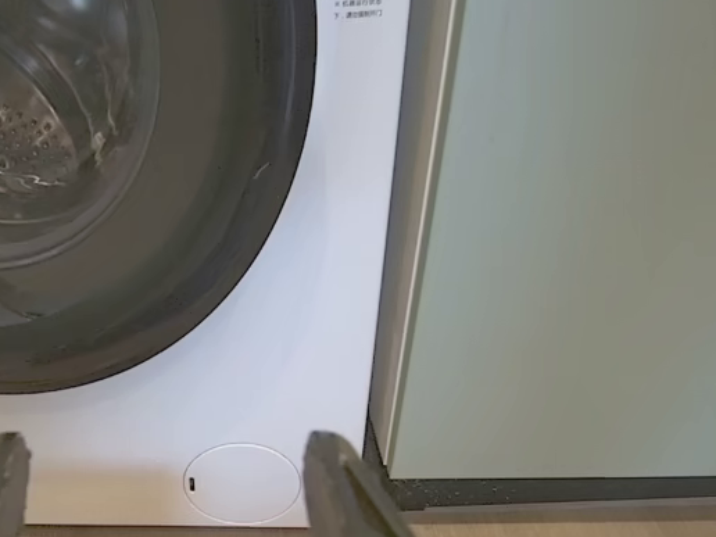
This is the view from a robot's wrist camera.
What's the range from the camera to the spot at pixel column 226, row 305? 0.546 m
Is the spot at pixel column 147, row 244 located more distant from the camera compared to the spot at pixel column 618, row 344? No
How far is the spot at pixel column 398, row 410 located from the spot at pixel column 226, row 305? 0.197 m
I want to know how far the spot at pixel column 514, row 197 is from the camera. 0.568 m
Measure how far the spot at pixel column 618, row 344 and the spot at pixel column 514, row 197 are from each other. 0.177 m
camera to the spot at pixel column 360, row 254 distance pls 0.551 m
